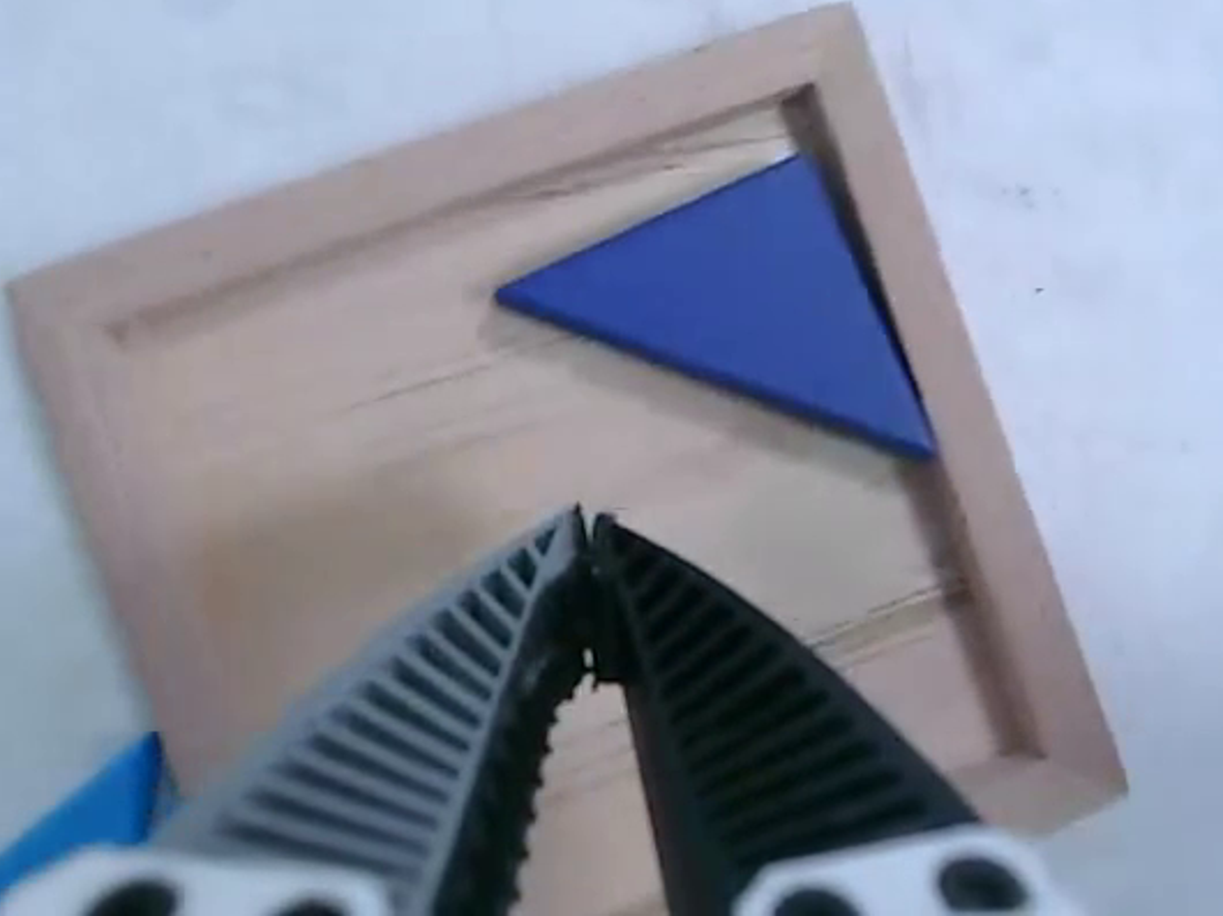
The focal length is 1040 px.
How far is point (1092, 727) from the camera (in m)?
0.148
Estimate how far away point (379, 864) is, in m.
0.079
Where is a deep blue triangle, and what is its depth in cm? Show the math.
Pixel: (739, 305)
Endpoints: (711, 383), (798, 152)
Size in pixels = √((798 − 711)² + (383 − 152)²) = 247 px
Real size ≈ 3.5 cm
Distance from the camera = focal length × real size ÷ size in pixels = 1040 × 3.5 ÷ 247 = 14.7 cm
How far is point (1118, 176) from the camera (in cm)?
16.0
